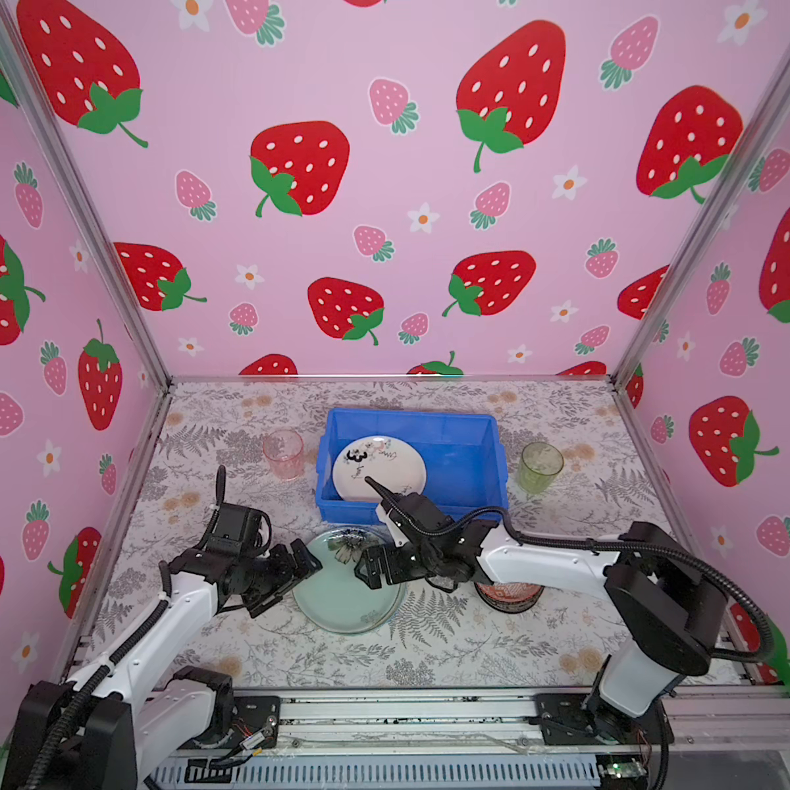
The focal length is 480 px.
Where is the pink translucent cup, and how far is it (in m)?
(285, 453), 1.089 m
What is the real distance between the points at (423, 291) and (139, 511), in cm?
77.7
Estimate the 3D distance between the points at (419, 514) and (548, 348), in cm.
72.2
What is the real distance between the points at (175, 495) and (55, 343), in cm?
37.3
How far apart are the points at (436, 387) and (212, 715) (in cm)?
85.3
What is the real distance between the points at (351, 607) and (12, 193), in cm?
87.2
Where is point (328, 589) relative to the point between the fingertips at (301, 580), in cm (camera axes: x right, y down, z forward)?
4.7, 2.1, 1.3
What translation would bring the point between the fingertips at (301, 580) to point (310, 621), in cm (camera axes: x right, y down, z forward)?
1.7, 6.9, -0.8
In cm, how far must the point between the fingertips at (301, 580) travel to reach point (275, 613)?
8.3
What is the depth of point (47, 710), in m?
0.41
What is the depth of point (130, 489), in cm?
108.8
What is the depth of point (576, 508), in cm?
100.3
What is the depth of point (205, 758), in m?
0.73
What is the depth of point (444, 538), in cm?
69.8
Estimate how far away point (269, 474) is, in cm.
106.0
